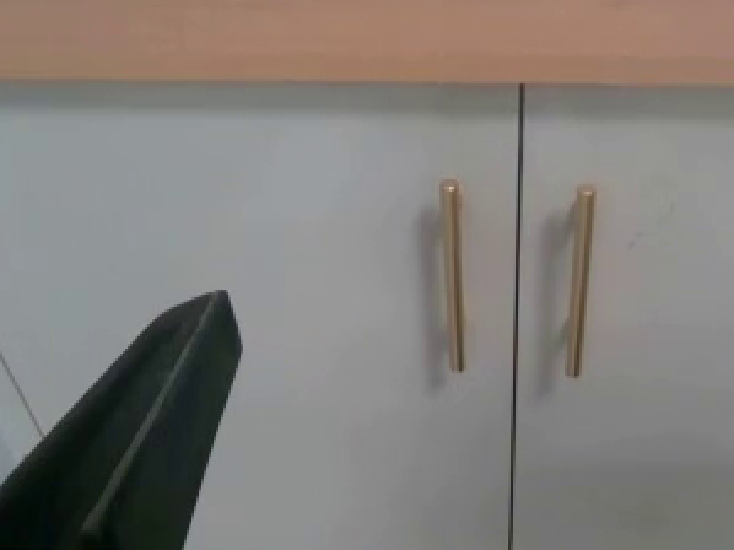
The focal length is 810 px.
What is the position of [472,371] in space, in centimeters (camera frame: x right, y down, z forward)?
(7.9, 7.2, 58.2)

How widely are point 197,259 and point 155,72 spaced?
5.35 inches

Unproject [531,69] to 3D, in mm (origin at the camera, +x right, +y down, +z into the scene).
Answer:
(89, -109, 428)

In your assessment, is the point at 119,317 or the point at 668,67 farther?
the point at 119,317

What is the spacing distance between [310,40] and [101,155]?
15.2 centimetres

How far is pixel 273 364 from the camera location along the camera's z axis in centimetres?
60.6

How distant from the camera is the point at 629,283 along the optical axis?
513 millimetres

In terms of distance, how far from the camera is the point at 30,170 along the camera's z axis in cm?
53.5

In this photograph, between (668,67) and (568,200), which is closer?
(668,67)

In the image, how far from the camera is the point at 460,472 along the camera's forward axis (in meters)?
0.653

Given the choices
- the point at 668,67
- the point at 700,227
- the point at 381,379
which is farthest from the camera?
the point at 381,379

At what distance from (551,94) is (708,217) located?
0.130m

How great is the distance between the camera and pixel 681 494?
0.633 metres

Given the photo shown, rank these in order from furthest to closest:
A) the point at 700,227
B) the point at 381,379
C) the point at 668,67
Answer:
the point at 381,379 > the point at 700,227 > the point at 668,67

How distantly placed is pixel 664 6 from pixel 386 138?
194mm

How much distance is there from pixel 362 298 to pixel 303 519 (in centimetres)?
26.7

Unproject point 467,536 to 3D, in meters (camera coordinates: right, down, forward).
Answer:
(0.092, 0.239, 0.703)

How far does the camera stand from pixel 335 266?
541 mm

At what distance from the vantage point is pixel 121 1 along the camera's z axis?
54.3 centimetres

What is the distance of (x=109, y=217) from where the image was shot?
0.548m

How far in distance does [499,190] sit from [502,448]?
240 mm

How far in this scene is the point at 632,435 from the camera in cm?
59.9

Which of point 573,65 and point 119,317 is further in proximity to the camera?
point 119,317
